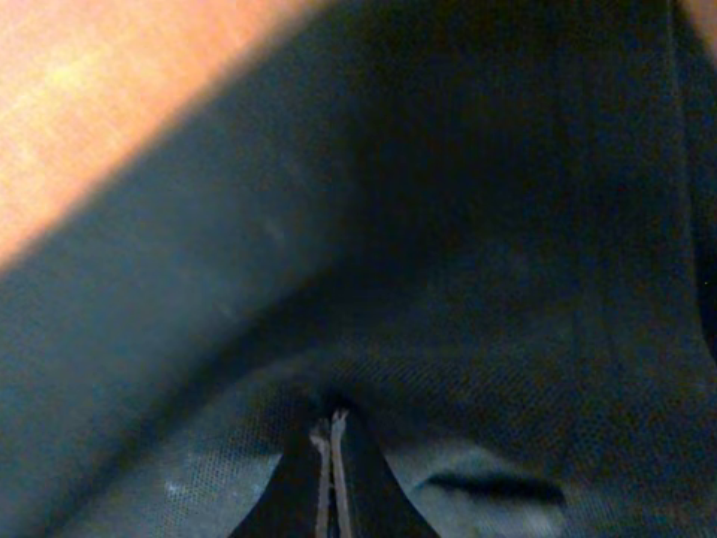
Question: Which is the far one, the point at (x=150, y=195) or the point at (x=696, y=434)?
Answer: the point at (x=150, y=195)

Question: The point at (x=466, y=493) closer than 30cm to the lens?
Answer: yep

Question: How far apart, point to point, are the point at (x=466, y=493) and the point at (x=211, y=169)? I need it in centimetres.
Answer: 10.1cm

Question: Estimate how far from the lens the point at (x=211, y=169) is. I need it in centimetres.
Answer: 12.5cm

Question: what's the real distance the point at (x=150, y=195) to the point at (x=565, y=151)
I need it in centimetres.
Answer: 10.5cm

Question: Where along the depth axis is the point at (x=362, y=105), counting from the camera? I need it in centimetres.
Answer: 11.3cm

